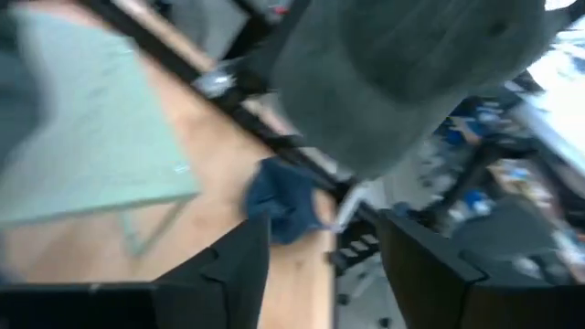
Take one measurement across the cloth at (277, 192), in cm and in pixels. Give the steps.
Real span ~ 17.3 cm
Endpoints: (268, 158), (290, 242)
Apparent span = sqrt((290 - 268)**2 + (242 - 158)**2) = 87 px
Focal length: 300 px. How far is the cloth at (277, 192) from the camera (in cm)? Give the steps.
Depth = focal length * real span / apparent span = 300 * 17.3 / 87 = 59.7 cm
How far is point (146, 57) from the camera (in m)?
0.632
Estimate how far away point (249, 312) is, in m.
0.078
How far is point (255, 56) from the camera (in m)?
0.641
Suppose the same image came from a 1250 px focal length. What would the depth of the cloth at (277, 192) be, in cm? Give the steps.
Depth = focal length * real span / apparent span = 1250 * 17.3 / 87 = 248.6 cm
